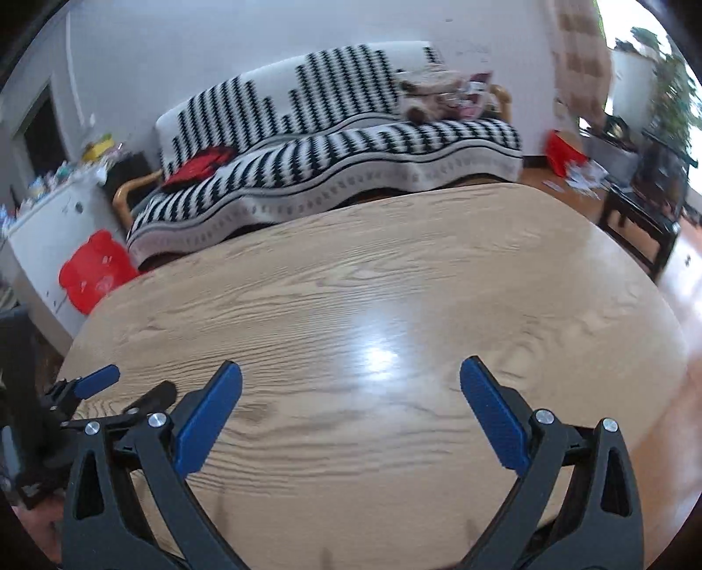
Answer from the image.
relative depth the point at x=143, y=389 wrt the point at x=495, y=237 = -8.7 cm.
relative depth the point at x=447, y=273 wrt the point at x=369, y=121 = -78.5 cm.
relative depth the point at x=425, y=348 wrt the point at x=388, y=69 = -76.8 cm.
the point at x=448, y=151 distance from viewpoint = 78.5 cm.
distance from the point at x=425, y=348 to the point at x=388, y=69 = 139.9 cm.
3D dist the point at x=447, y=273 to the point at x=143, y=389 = 43.7 cm.
